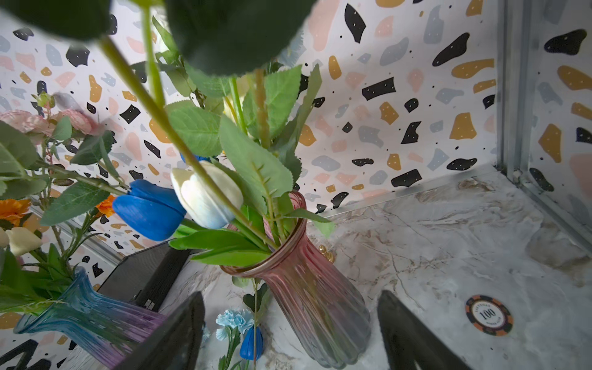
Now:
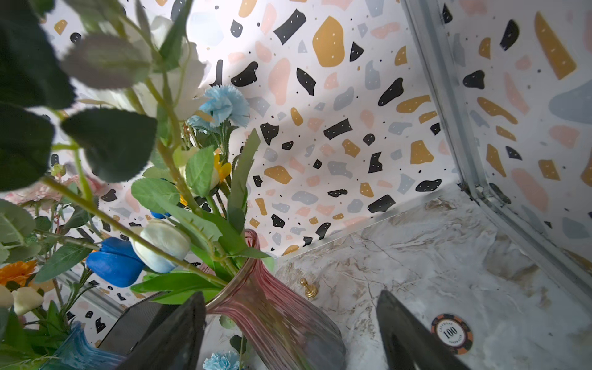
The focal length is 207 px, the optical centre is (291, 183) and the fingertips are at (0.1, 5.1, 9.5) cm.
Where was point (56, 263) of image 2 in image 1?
[67, 204]
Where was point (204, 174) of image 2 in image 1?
[274, 108]
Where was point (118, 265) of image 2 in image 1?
[155, 215]
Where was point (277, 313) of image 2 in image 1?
[314, 281]
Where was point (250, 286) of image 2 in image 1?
[294, 253]
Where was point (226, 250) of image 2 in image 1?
[279, 209]
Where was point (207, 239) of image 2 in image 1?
[268, 194]
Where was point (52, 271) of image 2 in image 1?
[62, 213]
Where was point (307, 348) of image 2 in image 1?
[337, 313]
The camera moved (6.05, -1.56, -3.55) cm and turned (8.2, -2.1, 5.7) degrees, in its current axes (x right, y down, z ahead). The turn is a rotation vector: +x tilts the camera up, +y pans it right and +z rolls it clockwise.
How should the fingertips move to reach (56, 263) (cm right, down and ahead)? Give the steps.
Same point in image 1: (67, 204)
Lens distortion: small
Without the rotation = (67, 204) rotated by (-8.2, 2.1, -5.7) degrees = (81, 255)
Disparity in x = 81 - 56 = 25 px
Pixels from centre = 81 - 291 = -210 px
Depth = (focal length * move right - pixels from centre * move ahead) / disparity = (207 * 6.05 - (-210) * (-3.55)) / 25 = (1252.35 - 745.5) / 25 = 506.85 / 25 = 20.3 cm
Right of the camera ≈ -23.1 cm
Down from the camera ≈ 7.3 cm
Offset = (right, down, depth) - fingertips = (-23.1, 7.3, 20.3) - (0.1, 5.1, 9.5) = (-23.2, 2.2, 10.8) cm
If I closed now, would that point be between the fingertips? no
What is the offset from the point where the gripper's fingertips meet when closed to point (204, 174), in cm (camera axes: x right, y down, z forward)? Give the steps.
Same point in image 1: (274, 108)
Lens distortion: small
Without the rotation = (274, 108) rotated by (-8.2, 2.1, -5.7) degrees = (277, 142)
Disparity in x = 277 - 204 = 73 px
Pixels from centre = 277 - 291 = -14 px
Depth = (focal length * move right - pixels from centre * move ahead) / disparity = (207 * 6.05 - (-14) * (-3.55)) / 73 = (1252.35 - 49.7) / 73 = 1202.65 / 73 = 16.5 cm
Right of the camera = (x - centre x) * depth / focal length = (204 - 291) * 16.5 / 207 = -6.9 cm
Down from the camera = (y - centre y) * depth / focal length = (174 - 183) * 16.5 / 207 = -0.7 cm
Offset = (right, down, depth) - fingertips = (-6.9, -0.7, 16.5) - (0.1, 5.1, 9.5) = (-7.0, -5.8, 7.0) cm
If I closed now, would that point be between the fingertips? no
